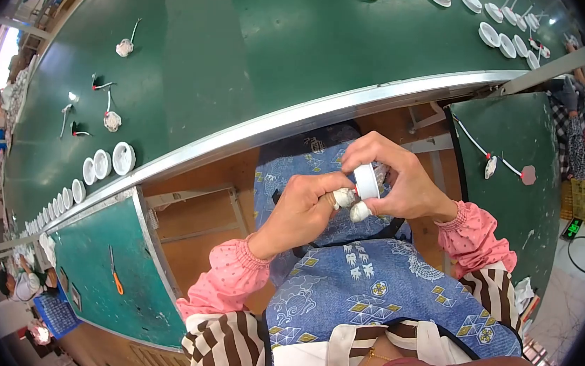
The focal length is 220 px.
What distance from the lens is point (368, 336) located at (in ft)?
0.547

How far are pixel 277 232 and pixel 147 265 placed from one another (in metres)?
0.408

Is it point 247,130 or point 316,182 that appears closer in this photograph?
point 316,182

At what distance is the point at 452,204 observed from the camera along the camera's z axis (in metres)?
0.232

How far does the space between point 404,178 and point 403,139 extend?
92.3 centimetres

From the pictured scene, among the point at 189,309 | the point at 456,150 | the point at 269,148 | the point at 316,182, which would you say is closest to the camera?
the point at 316,182

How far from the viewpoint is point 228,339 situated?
211 millimetres

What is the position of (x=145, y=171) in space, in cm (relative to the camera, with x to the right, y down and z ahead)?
(-30.0, -2.2, 36.7)

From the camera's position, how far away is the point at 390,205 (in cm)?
23.2

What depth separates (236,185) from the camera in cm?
110.2

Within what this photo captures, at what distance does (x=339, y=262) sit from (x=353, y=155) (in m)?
0.155

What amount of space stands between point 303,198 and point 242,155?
94.0 cm

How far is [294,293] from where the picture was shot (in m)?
0.260

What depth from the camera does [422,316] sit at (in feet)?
0.580

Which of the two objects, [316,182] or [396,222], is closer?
[316,182]

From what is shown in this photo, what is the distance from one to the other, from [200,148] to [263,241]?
21.2 centimetres

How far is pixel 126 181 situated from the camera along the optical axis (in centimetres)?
37.2

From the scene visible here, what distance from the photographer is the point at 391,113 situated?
928 millimetres

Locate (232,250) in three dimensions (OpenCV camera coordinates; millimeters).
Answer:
(-80, 89, 270)

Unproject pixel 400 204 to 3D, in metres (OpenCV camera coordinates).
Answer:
(0.124, 0.025, 0.227)

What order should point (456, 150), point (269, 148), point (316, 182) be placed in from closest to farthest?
point (316, 182) → point (456, 150) → point (269, 148)

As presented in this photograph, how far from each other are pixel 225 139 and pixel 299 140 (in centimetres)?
27.5
